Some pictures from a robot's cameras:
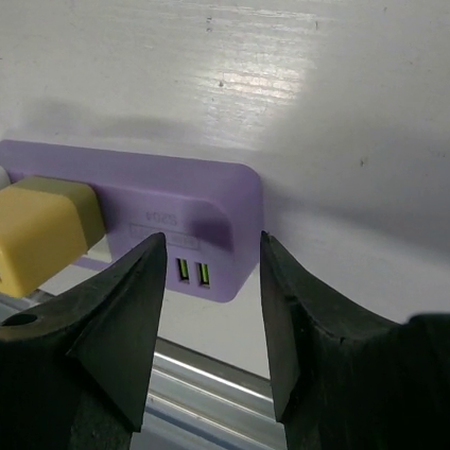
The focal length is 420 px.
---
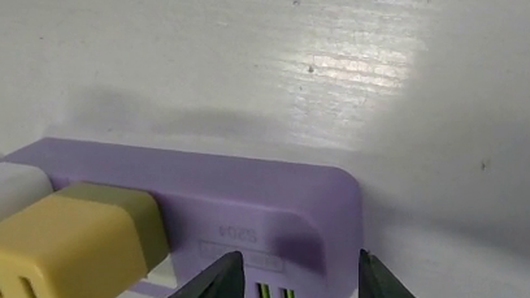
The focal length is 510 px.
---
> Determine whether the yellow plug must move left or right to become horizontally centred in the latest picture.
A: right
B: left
A
